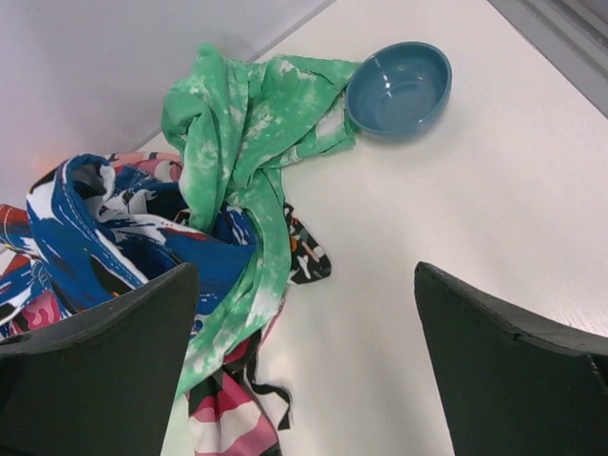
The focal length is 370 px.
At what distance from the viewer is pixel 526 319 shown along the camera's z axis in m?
0.088

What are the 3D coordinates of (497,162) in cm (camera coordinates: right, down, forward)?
(18.8, -6.7, 36.7)

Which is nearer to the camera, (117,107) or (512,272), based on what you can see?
(512,272)

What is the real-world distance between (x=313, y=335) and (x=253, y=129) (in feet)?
0.933

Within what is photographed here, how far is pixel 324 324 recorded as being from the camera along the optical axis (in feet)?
1.306

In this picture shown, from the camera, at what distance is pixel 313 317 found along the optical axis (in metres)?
0.406

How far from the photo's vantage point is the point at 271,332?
0.424 m

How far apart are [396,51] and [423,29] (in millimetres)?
60

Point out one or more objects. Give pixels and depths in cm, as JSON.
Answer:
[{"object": "mint-green cloth", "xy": [237, 123], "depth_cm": 47.8}]

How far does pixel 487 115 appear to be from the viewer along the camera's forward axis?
386 millimetres

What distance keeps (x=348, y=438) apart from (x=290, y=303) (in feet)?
0.487

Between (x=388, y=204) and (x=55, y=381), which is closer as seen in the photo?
(x=55, y=381)

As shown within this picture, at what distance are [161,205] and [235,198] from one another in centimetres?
8.8

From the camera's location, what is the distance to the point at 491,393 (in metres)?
0.087

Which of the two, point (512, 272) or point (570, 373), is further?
point (512, 272)

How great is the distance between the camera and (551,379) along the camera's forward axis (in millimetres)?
66

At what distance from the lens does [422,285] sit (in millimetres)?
141

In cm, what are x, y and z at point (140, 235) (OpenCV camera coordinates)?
(-16.6, 0.4, 36.6)
